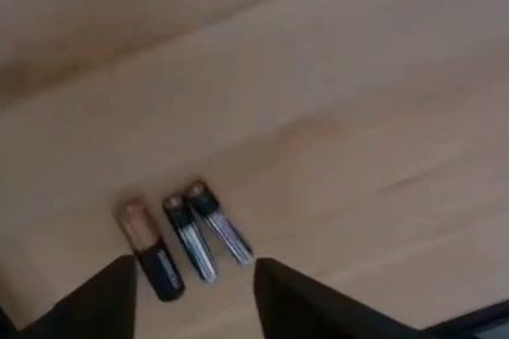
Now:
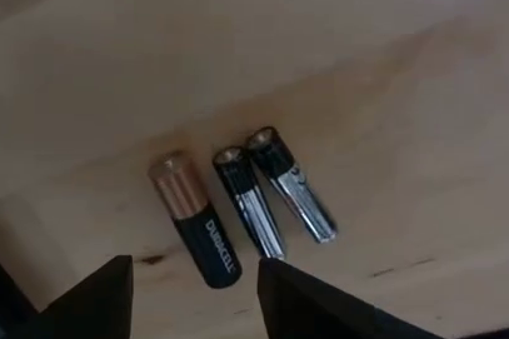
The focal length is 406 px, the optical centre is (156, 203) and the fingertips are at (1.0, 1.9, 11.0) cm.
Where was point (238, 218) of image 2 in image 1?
[181, 247]
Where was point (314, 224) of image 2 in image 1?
[237, 250]
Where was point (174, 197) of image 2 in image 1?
[134, 233]
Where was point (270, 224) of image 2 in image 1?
[205, 251]
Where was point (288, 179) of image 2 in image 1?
[216, 218]
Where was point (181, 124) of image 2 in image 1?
[139, 179]
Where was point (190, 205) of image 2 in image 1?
[146, 240]
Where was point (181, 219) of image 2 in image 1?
[140, 250]
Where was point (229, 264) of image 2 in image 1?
[175, 281]
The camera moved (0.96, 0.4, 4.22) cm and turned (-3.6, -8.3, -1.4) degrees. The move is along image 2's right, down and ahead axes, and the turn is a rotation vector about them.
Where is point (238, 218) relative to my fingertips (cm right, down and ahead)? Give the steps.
In image 1: (181, 247)
Lens distortion: small
Without the rotation = (181, 247) rotated by (3.6, 8.3, 1.4) degrees = (240, 223)
Parallax in y = 223 − 218 = 5 px, too small to triangulate
Depth ≈ 13.9 cm
Right of the camera = (x − centre x) × depth / focal length = (238 − 156) × 13.9 / 406 = 2.8 cm
Down from the camera = (y − centre y) × depth / focal length = (218 − 203) × 13.9 / 406 = 0.5 cm
From the fingertips = (right, down, depth) − fingertips = (2.8, 0.5, 13.9) − (1.0, 1.9, 11.0) = (1.8, -1.4, 2.9) cm
Between the fingers? no
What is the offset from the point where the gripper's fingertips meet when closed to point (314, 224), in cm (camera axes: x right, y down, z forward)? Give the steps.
In image 1: (237, 250)
Lens distortion: small
Without the rotation = (237, 250) rotated by (3.6, 8.3, 1.4) degrees = (299, 228)
Parallax in x = 299 − 314 = -15 px
Pixels from centre = 299 − 156 = 143 px
Depth = (focal length × move right − pixels from centre × move ahead) / parallax = (406 × 0.96 − 143 × 4.22) / (-15) = (389.76 − 603.46) / (-15) = -213.7 / (-15) = 14.2 cm
Right of the camera = (x − centre x) × depth / focal length = (314 − 156) × 14.2 / 406 = 5.5 cm
Down from the camera = (y − centre y) × depth / focal length = (224 − 203) × 14.2 / 406 = 0.7 cm
From the fingertips = (right, down, depth) − fingertips = (5.5, 0.7, 14.2) − (1.0, 1.9, 11.0) = (4.5, -1.2, 3.2) cm
Between the fingers? no
